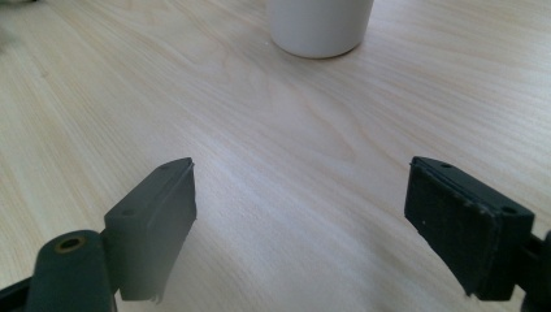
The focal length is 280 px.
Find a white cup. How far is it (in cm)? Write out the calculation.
Location: (319, 27)
Opposite edges: (270, 29), (365, 29)
Size in pixels = 365 - 270 = 95 px
Actual size: about 6.2 cm
Depth = focal length * actual size / size in pixels = 280 * 6.2 / 95 = 18.3 cm
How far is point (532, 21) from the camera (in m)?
0.201
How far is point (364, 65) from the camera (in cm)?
18.5
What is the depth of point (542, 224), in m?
0.120
